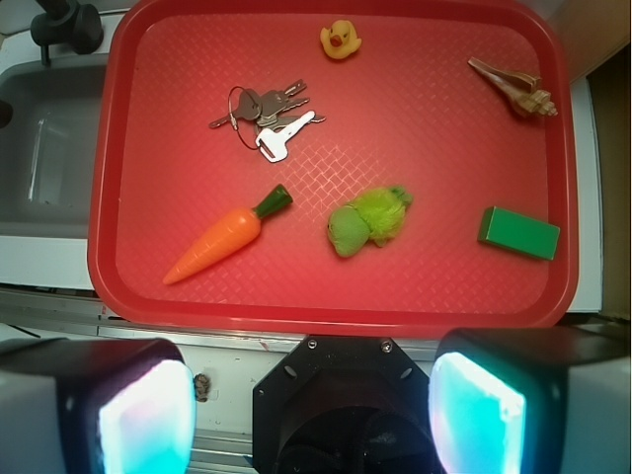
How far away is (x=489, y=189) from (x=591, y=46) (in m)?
0.149

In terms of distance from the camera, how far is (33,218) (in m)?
0.299

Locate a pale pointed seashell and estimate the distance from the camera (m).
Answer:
(513,88), 0.268 m

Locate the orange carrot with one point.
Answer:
[224, 234]

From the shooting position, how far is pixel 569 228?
0.253m

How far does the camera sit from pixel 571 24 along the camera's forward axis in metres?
0.251

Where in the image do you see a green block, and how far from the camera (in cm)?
(519,232), 25.6 cm

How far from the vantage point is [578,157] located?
269mm

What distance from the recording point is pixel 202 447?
10.43 inches

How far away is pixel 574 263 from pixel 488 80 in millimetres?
174

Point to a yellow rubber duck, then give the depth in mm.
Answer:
(342, 40), 266 mm

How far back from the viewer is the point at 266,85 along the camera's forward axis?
28.8cm

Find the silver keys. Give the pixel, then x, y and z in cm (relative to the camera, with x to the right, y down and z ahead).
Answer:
(264,118), at (-3.1, -10.7, 27.9)

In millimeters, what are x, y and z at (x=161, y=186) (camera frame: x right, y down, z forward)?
(-122, -49, 284)

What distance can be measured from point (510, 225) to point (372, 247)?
0.367ft

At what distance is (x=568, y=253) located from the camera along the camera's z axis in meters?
0.252

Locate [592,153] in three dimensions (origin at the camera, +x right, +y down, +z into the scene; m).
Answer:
(0.264, -0.080, 0.269)

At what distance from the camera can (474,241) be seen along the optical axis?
0.268m

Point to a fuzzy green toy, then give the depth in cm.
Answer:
[367, 218], 25.5 cm

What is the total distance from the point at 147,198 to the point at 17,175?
16.2cm
